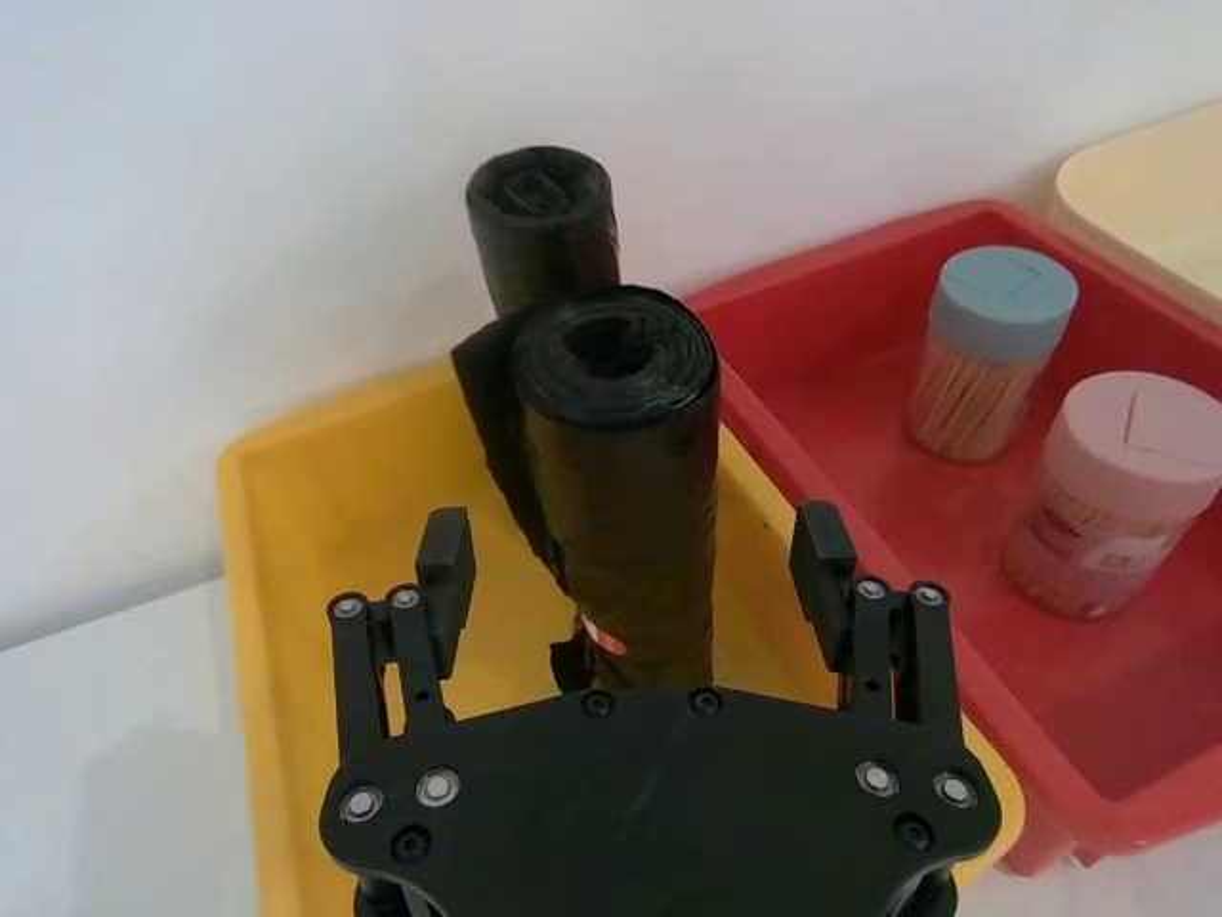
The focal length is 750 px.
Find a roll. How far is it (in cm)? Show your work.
Position in the image: (617, 373)
Edge pixels: (535, 487), (715, 487)
Span in the image = 715 − 535 = 180 px
Real span ≈ 4.1 cm
Distance = focal length × real span ÷ span in the image = 750 × 4.1 ÷ 180 = 17.1 cm
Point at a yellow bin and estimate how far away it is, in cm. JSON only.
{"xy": [329, 491], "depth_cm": 32.6}
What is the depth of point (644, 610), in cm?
19.5
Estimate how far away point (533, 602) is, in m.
0.32
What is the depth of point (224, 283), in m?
0.27
